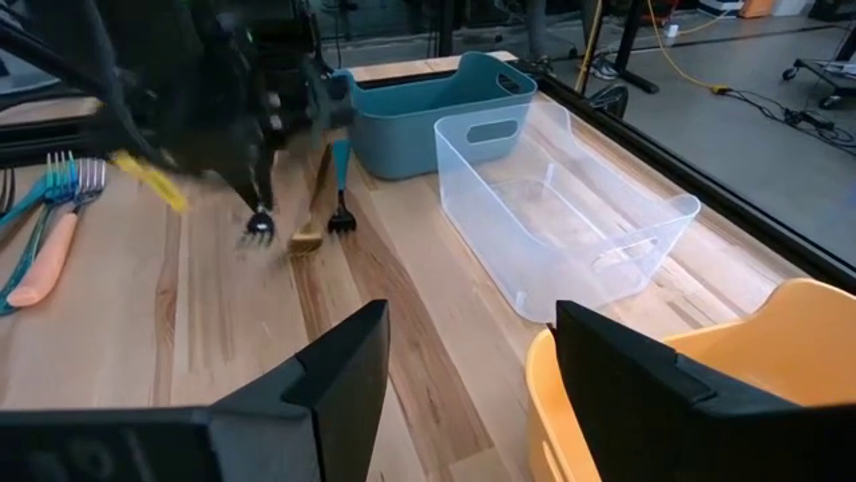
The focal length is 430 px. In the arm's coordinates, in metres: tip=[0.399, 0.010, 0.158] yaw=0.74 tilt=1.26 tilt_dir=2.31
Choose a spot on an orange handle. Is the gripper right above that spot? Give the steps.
Orange handle: pixel (36, 285)
Where the gripper would land: below the image
Offset right in the image: about -0.309 m
Offset up in the image: about 0.154 m
Image right, in the arm's axes = (cos(yaw), sin(yaw)) = (cos(0.74), sin(0.74)) = (0.738, 0.674)
Image up, in the arm's axes = (-sin(yaw), cos(yaw)) = (-0.674, 0.738)
Move = offset right * image right + offset up * image up = -0.309 * (0.738, 0.674) + 0.154 * (-0.674, 0.738) = (-0.332, -0.095) m
Goal = tip + move = (0.399, 0.010) + (-0.332, -0.095) = (0.067, -0.085) m
Length of the move = sqrt((-0.332)^2 + (-0.095)^2) = 0.345 m
Lined up (within 0.02 m)? 0.345 >= 0.02, so no
